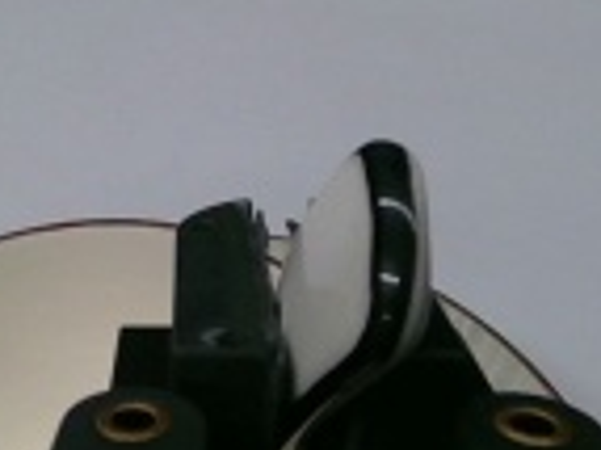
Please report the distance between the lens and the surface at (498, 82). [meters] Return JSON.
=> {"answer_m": 0.318}
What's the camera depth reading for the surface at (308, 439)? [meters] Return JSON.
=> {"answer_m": 0.086}
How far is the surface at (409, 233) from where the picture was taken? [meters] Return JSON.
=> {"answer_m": 0.078}
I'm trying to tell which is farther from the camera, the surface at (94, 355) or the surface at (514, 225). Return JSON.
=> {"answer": "surface at (514, 225)"}
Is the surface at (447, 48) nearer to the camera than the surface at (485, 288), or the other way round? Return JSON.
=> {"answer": "surface at (485, 288)"}
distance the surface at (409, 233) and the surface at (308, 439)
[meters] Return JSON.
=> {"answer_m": 0.023}
